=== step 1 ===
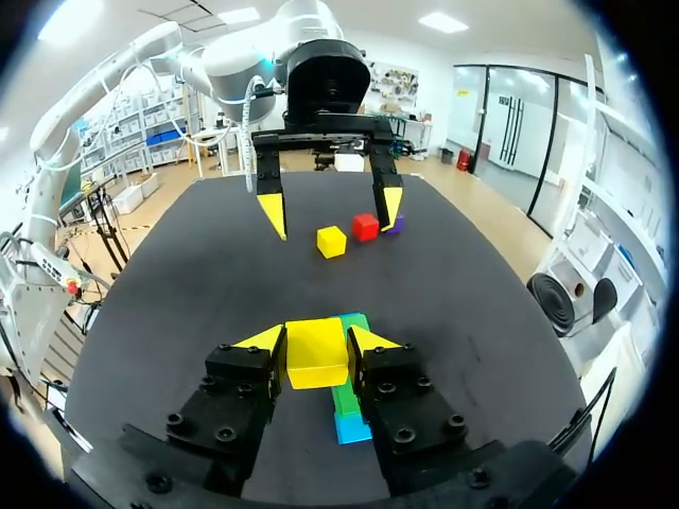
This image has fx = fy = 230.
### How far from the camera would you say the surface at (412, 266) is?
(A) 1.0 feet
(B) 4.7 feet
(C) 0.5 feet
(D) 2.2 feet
A

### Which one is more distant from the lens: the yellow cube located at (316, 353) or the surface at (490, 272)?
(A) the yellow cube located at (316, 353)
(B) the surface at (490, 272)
B

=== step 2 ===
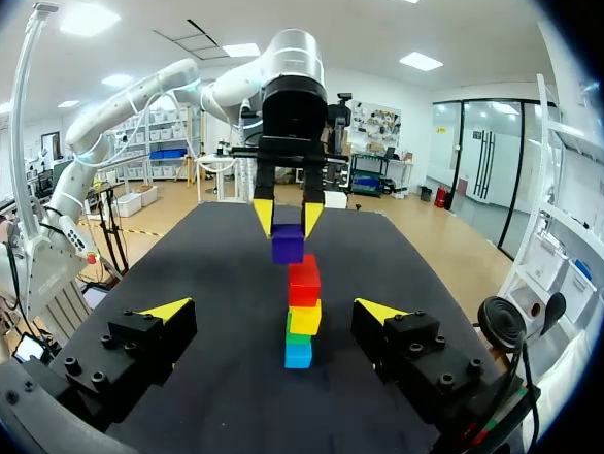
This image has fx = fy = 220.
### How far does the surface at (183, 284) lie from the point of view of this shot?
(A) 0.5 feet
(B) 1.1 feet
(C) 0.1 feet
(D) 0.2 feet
B

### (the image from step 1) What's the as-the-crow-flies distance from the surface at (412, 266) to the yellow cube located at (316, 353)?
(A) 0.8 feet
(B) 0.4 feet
A

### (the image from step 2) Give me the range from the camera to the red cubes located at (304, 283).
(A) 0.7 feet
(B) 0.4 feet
A

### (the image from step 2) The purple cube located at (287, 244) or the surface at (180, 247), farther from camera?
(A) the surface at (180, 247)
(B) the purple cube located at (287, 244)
A

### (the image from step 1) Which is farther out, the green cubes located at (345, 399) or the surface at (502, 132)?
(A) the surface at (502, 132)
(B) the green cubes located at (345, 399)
A

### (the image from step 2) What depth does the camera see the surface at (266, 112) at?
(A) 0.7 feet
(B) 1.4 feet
A

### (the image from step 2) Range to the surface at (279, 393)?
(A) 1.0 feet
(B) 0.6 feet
B

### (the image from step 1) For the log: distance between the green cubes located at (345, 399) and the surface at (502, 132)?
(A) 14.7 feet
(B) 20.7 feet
A

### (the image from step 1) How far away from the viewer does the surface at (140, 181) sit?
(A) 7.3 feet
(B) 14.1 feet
A

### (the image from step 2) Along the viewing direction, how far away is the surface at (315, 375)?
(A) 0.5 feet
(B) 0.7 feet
B

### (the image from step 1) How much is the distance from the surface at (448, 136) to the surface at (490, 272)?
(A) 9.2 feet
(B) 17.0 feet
B

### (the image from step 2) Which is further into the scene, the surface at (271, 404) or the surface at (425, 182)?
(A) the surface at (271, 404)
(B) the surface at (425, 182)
B

